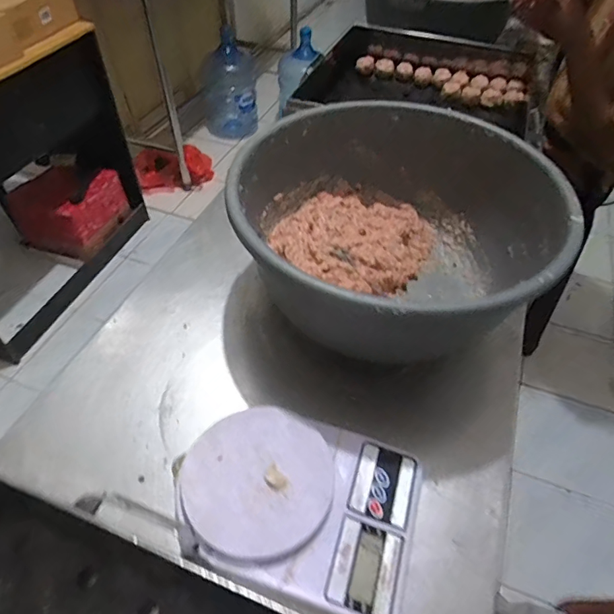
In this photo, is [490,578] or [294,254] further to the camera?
[294,254]

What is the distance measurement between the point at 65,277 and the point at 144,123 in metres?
1.009

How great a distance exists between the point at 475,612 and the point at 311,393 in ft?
0.844

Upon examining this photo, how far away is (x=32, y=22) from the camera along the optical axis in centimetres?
118.9

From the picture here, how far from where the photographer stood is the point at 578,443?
137.0 cm

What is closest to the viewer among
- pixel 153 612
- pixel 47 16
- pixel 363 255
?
pixel 153 612

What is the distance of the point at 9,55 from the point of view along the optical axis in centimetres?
116.8

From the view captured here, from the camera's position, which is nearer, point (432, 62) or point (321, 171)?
point (321, 171)

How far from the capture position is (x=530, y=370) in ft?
4.763

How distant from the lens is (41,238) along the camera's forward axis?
1619 mm

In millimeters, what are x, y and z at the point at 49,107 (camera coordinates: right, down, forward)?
(-776, -601, 1367)

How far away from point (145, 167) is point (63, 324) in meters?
0.794

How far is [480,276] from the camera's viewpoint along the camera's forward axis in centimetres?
61.0

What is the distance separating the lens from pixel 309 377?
540 millimetres

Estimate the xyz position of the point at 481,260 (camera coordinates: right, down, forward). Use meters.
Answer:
(0.238, -0.063, 0.619)

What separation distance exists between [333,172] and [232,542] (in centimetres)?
50.0

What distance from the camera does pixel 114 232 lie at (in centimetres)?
177.5

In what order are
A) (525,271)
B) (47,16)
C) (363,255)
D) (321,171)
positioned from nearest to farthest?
(525,271) → (363,255) → (321,171) → (47,16)

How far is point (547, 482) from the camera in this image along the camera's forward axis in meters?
1.305

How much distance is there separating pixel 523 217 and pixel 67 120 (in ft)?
4.698

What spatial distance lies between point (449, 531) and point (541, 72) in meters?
1.016

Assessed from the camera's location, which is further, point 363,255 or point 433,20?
point 433,20

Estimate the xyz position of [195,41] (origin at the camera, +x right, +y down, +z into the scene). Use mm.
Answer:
(-504, -1194, 2046)
